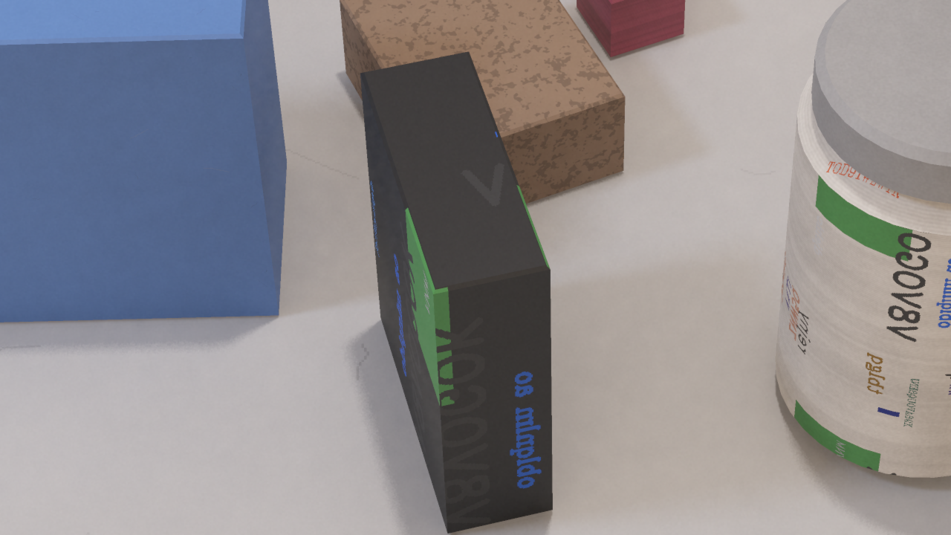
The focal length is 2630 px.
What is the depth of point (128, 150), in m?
0.619
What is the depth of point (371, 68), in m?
0.693
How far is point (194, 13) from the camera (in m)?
0.598
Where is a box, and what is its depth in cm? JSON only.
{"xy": [461, 290], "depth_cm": 55.5}
